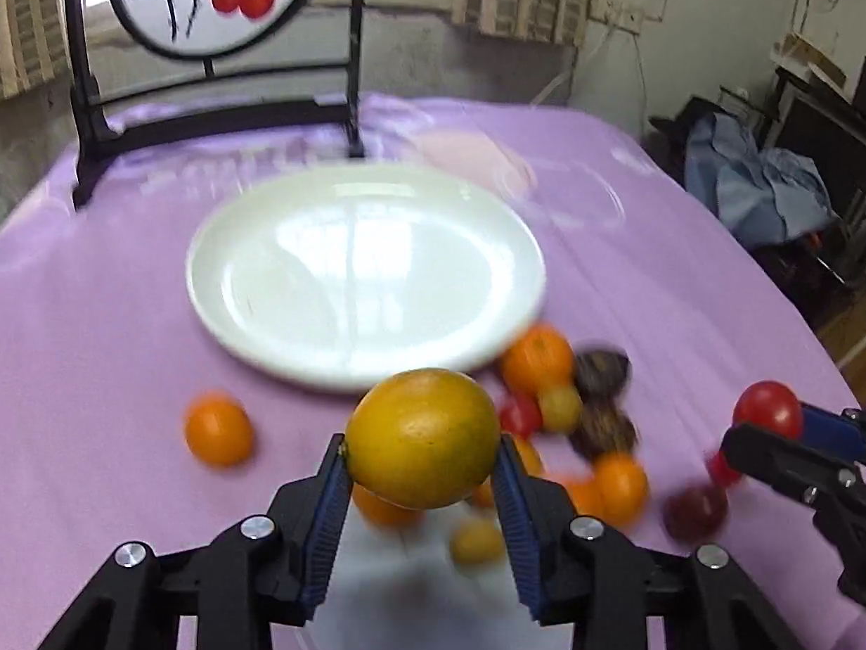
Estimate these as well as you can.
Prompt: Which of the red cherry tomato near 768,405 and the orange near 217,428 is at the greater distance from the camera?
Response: orange

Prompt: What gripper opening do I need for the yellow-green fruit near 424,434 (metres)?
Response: 0.040

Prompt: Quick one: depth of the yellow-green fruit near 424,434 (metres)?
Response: 0.100

